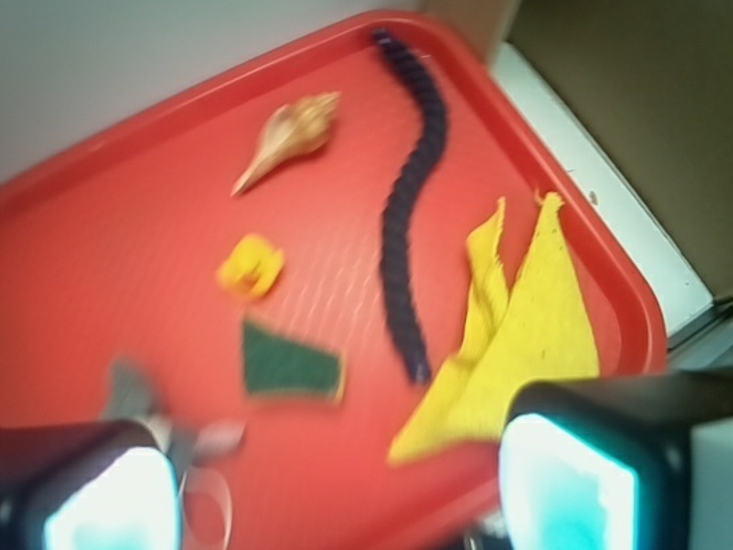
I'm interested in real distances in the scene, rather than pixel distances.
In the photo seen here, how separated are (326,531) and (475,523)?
77 millimetres

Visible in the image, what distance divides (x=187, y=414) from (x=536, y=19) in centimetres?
33.0

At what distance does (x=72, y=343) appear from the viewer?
252 millimetres

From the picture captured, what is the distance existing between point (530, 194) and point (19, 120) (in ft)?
1.064

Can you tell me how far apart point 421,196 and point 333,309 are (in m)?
0.089

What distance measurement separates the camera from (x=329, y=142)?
28.9cm

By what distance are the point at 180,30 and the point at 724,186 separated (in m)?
0.322

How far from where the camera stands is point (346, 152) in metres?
0.287

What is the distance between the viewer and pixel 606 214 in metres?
0.280

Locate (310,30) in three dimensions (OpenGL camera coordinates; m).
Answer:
(-0.039, 0.171, -0.299)

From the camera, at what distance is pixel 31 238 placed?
0.270 metres

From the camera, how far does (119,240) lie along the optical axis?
27.0cm

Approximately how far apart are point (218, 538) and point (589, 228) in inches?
10.54

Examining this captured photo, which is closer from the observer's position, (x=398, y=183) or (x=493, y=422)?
(x=493, y=422)

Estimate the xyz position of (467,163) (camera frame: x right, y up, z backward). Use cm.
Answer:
(6.5, 7.1, -28.4)

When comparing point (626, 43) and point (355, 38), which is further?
point (355, 38)

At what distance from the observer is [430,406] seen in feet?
0.771

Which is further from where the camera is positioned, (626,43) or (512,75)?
(512,75)

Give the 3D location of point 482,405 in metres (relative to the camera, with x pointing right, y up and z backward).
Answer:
(0.057, -0.064, -0.217)

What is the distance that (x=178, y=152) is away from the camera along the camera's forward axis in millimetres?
288

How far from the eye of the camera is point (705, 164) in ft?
0.752
